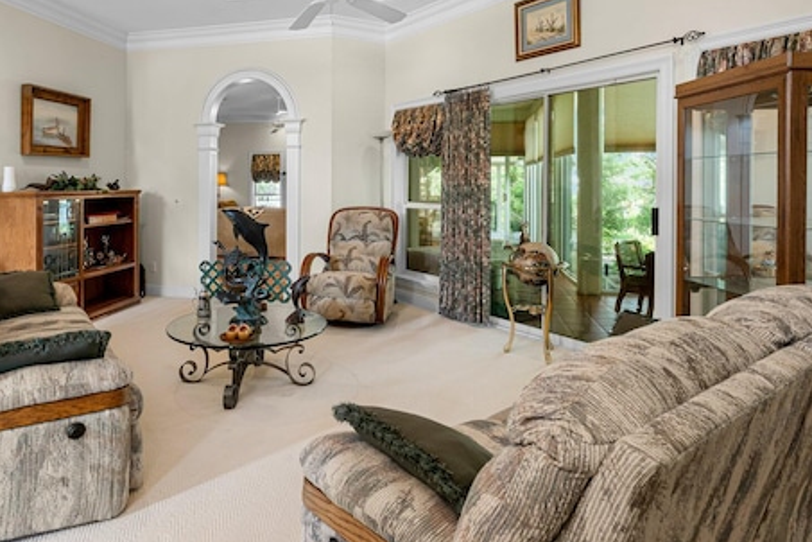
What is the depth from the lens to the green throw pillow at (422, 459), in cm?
128.6
